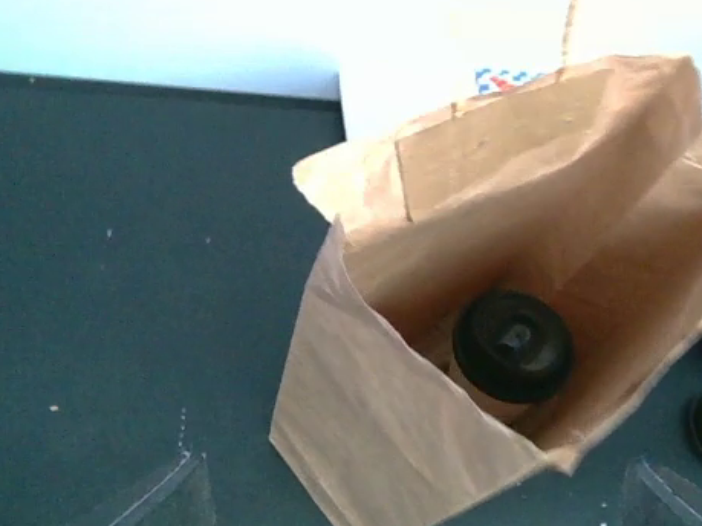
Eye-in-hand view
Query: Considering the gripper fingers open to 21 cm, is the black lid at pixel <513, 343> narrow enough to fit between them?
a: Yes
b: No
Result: a: Yes
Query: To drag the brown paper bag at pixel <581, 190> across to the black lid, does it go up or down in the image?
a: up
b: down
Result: b: down
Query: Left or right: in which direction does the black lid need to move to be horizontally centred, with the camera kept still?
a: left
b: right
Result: a: left
